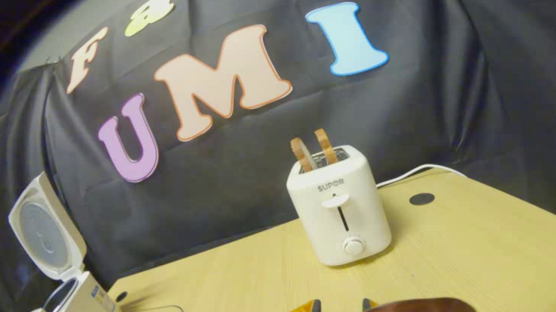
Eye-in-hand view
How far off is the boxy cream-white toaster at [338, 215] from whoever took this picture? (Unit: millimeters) Approximately 295mm
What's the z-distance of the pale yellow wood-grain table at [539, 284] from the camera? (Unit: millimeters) Approximately 106mm
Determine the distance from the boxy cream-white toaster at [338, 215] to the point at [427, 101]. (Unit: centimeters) Approximately 48.3cm
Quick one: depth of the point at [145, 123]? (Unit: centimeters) Approximately 71.0cm
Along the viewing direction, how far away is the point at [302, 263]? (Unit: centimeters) Approximately 37.5cm
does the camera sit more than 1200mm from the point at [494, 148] No
